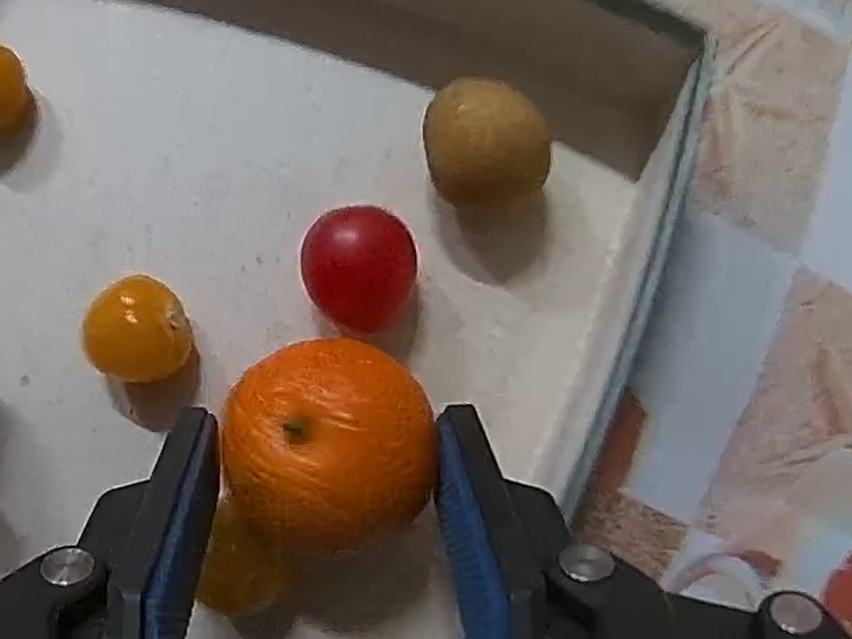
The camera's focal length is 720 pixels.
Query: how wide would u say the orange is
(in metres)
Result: ~0.035 m
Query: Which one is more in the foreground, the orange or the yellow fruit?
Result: The orange
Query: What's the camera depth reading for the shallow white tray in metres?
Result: ~0.117 m
